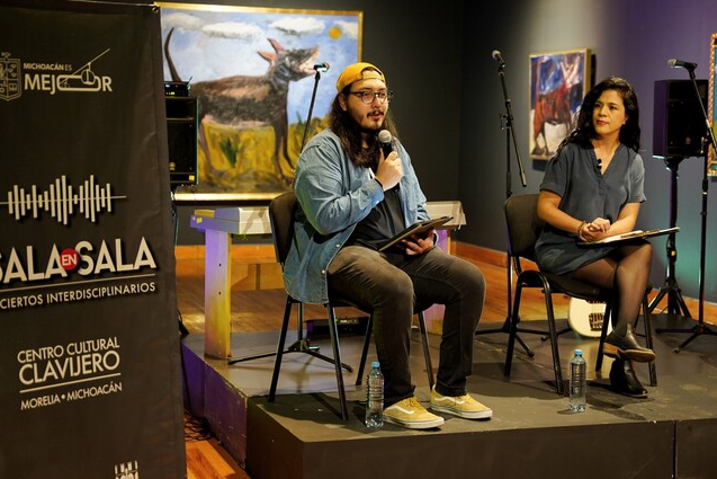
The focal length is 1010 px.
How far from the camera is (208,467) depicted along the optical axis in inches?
151

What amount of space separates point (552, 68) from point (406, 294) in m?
5.06

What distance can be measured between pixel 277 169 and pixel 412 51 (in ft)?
5.55

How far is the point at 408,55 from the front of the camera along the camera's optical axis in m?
9.29

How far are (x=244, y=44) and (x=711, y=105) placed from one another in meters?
4.05

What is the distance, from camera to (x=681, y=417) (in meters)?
3.61

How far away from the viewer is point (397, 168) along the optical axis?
3586 mm

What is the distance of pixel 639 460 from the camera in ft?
11.7

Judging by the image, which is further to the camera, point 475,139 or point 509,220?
point 475,139

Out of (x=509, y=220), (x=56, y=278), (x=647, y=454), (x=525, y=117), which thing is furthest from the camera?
(x=525, y=117)

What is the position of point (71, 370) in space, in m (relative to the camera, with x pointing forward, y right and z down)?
(2.36, -0.67, 0.30)

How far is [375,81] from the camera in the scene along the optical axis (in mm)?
3702

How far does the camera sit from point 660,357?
15.2 ft

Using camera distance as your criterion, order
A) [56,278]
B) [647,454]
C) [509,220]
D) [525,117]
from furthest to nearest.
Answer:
1. [525,117]
2. [509,220]
3. [647,454]
4. [56,278]

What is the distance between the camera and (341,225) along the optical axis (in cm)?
356

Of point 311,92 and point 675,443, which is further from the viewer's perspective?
point 311,92

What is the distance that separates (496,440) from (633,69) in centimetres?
438

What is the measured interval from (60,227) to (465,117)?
7459mm

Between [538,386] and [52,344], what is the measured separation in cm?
227

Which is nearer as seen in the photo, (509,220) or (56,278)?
(56,278)

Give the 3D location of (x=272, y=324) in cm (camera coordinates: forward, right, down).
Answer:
(610, -52, 51)

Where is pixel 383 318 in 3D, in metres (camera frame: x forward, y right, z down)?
(3.42, 0.08, 0.27)

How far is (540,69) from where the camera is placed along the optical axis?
8223 mm
